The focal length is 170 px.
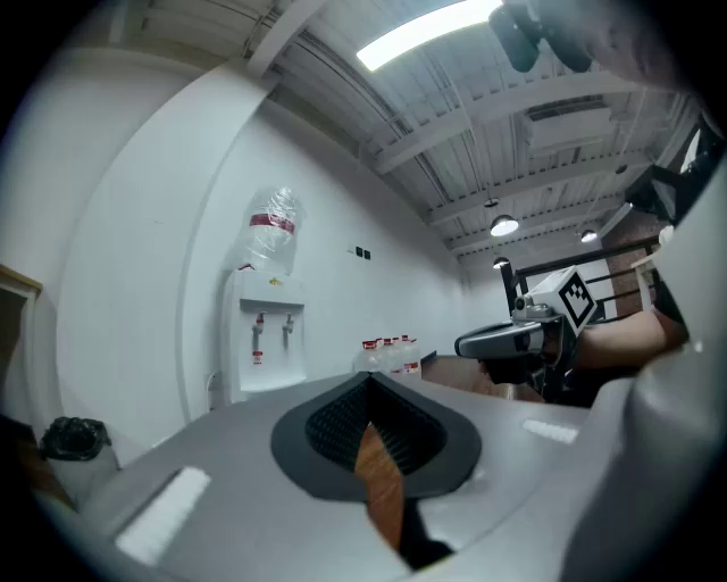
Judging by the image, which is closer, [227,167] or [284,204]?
[284,204]

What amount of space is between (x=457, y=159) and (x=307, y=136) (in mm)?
2134

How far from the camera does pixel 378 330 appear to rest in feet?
5.563

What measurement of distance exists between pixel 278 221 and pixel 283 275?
254 millimetres

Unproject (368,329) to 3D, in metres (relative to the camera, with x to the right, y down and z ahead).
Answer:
(0.024, 0.360, 1.588)

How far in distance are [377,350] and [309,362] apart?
20.63 inches

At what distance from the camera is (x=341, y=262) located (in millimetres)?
1473

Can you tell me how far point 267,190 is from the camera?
65.7 centimetres

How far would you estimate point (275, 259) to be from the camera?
64.9 centimetres

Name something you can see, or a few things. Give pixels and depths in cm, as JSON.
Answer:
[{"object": "dispenser", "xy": [262, 340], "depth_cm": 54.9}]

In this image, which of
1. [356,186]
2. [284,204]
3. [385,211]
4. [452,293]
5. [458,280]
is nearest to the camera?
[284,204]

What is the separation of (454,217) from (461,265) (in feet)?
7.946

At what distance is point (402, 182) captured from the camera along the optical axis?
2545mm

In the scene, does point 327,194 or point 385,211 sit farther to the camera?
point 385,211

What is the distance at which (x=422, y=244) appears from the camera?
2990mm

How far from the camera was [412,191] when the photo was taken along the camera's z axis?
2754mm

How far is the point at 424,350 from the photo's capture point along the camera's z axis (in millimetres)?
2382

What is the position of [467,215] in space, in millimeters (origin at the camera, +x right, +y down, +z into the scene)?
(2305, -1724, 3378)
